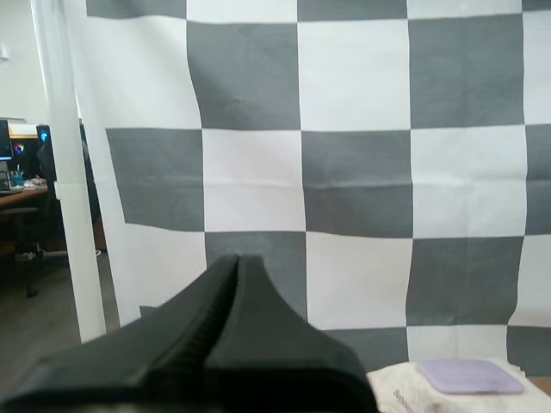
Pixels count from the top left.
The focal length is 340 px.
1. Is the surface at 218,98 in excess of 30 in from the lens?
No
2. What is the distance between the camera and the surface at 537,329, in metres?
Approximately 0.507 m
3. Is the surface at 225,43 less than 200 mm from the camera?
No
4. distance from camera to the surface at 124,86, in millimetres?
Approximately 488 mm
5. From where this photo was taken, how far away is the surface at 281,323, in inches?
Approximately 2.9 in
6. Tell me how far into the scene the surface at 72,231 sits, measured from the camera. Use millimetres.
Approximately 518 mm
